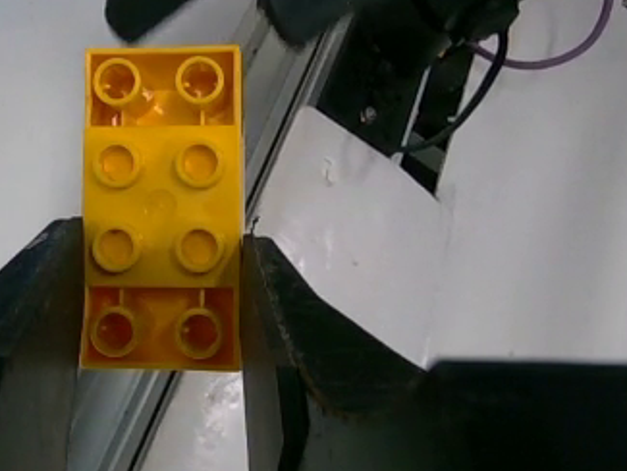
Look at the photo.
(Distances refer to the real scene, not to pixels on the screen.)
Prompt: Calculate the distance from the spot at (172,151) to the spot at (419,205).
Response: 17.6 in

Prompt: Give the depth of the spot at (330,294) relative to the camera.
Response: 20.1 in

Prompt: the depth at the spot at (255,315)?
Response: 4.3 in

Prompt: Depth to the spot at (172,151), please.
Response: 5.7 in

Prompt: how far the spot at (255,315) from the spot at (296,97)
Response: 18.5 in

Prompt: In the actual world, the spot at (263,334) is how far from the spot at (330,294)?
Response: 16.2 in

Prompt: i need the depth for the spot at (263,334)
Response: 3.9 in

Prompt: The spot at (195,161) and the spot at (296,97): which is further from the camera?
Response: the spot at (296,97)

